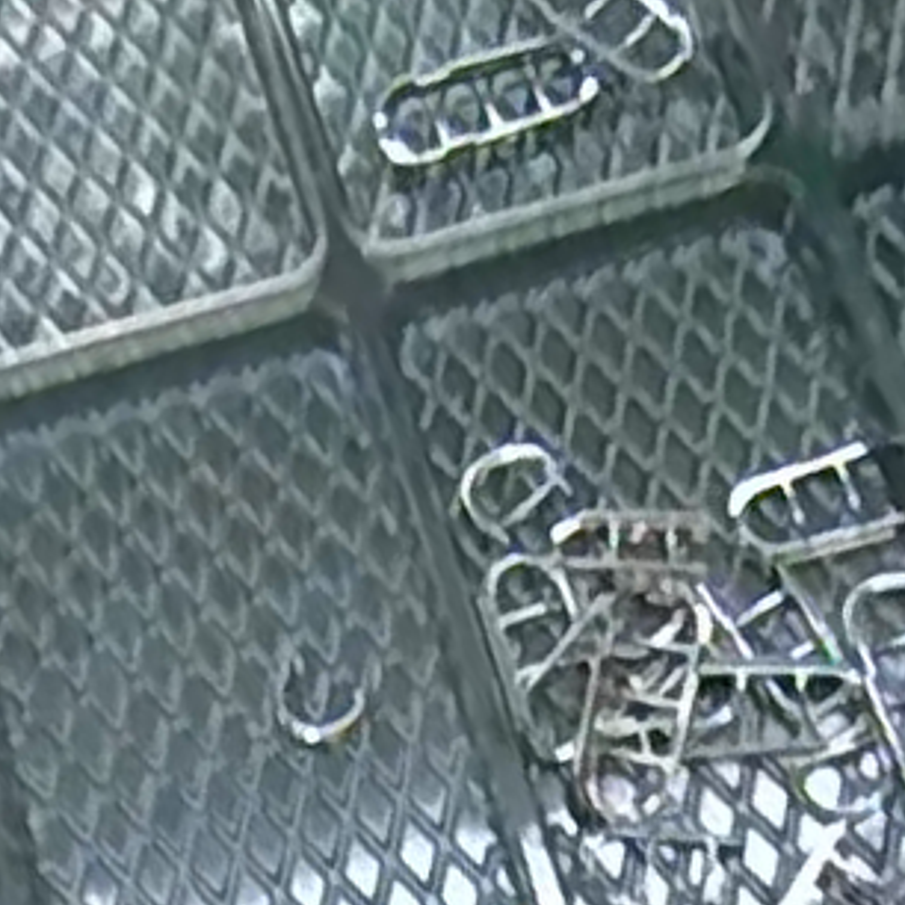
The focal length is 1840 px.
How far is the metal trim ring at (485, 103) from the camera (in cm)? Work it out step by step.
Opposite edges: (373, 136), (595, 68)
Physical size ≈ 5.5 cm
Apparent size = √((595 − 373)² + (136 − 68)²) = 232 px
Distance = focal length × physical size / apparent size = 1840 × 5.5 / 232 = 43.6 cm
